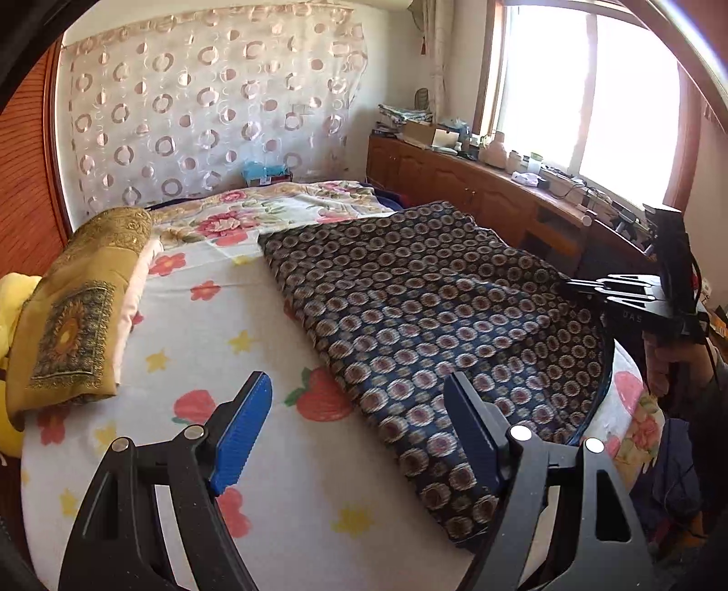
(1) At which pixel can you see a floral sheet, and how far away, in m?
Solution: (204, 346), 0.2 metres
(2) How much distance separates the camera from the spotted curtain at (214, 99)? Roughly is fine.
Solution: 1.3 metres
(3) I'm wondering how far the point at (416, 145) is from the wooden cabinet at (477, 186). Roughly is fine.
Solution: 0.6 metres
